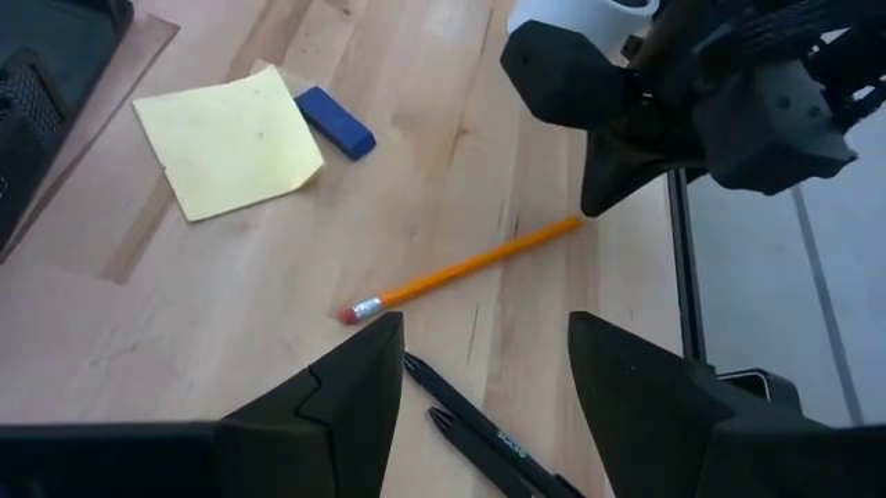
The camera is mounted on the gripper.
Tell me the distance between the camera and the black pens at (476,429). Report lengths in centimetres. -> approximately 22.1cm
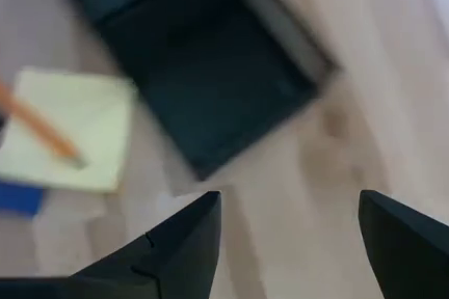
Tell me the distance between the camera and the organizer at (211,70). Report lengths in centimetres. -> approximately 24.0cm
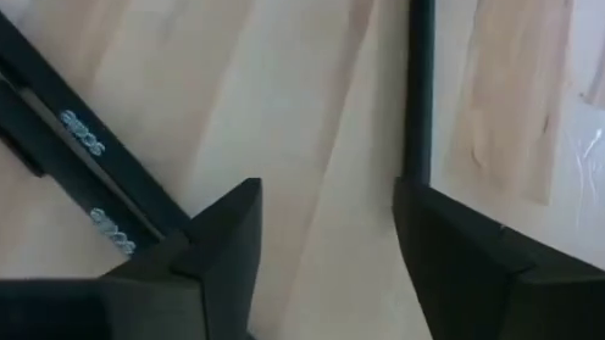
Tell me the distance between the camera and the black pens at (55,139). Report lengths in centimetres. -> approximately 12.9cm
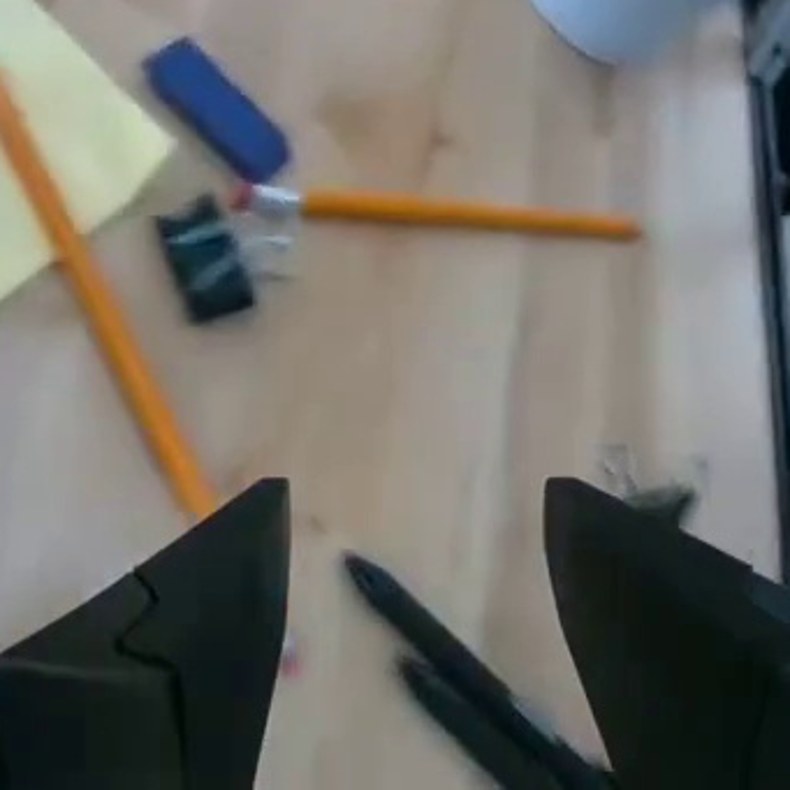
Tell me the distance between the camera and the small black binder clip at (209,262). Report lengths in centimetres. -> approximately 20.9cm
